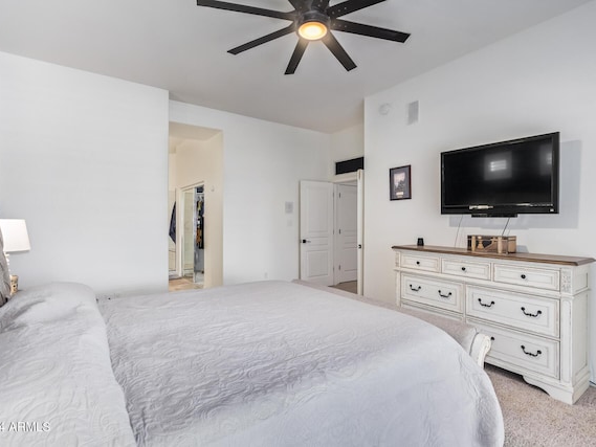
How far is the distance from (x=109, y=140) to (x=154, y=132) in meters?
0.51

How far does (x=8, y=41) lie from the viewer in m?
3.07

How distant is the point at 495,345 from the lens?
248cm

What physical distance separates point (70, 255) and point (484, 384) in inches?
157

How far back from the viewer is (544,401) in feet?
7.02

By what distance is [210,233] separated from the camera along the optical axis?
17.7ft

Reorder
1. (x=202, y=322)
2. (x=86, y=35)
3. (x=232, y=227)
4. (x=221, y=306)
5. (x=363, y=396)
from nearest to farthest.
1. (x=363, y=396)
2. (x=202, y=322)
3. (x=221, y=306)
4. (x=86, y=35)
5. (x=232, y=227)

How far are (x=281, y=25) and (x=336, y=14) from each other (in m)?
0.82

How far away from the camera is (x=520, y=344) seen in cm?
234

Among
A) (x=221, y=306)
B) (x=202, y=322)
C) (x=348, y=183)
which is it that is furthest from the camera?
(x=348, y=183)

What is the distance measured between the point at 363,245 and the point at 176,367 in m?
3.49

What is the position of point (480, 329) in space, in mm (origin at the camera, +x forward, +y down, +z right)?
(2581, 876, 1512)

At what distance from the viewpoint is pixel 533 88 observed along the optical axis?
2.67 metres

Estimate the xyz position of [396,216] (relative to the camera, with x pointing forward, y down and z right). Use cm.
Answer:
(390, -9, 122)

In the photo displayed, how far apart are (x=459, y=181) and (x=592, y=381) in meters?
1.88

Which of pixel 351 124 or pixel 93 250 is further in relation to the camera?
pixel 351 124

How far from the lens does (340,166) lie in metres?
5.81

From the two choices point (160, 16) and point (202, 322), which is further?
point (160, 16)

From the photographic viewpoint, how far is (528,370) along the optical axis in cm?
229

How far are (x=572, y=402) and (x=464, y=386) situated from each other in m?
1.41

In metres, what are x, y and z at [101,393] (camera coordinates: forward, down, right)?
(0.84, 0.43, -0.50)

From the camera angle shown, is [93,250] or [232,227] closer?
[93,250]

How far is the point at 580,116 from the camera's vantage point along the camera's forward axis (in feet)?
7.89
